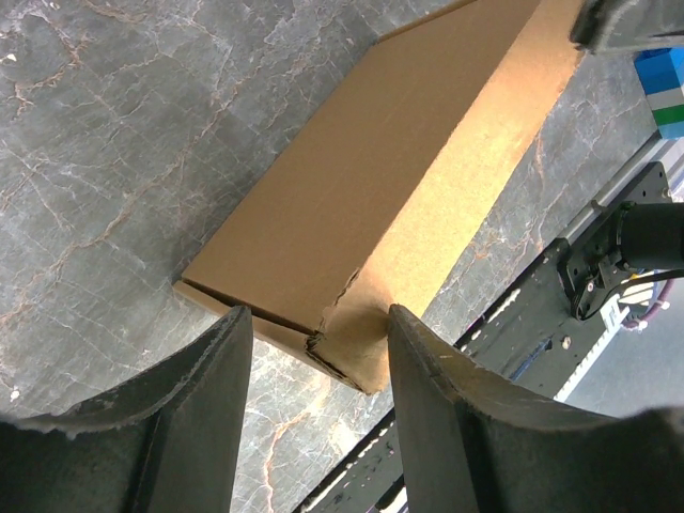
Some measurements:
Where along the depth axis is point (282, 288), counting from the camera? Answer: 16.2 cm
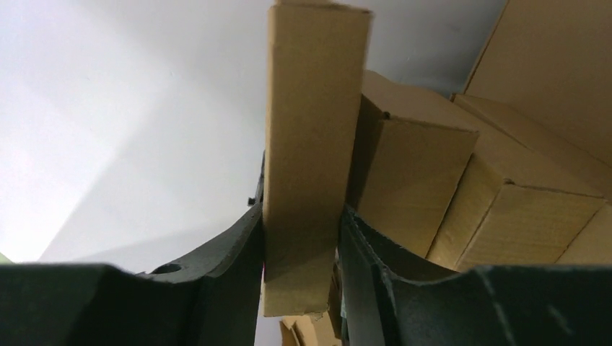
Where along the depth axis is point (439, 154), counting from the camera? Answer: 14.7 cm
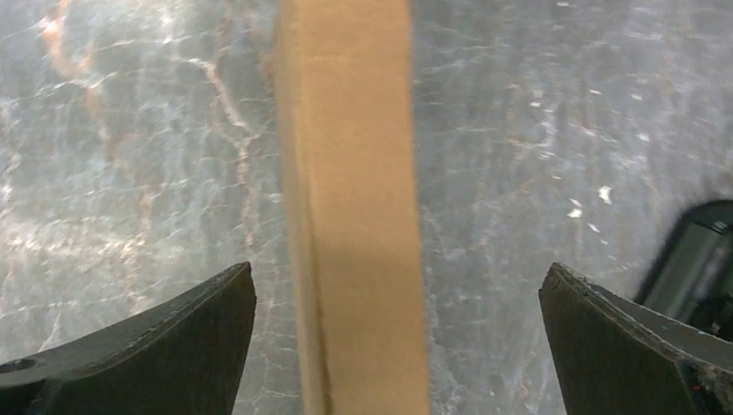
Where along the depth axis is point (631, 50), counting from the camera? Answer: 30.1 cm
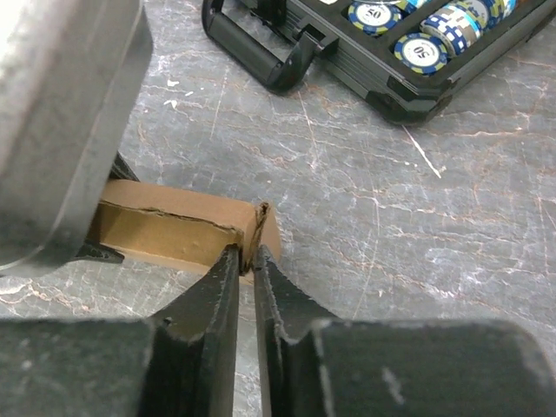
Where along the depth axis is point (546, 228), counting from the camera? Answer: 29.7 cm
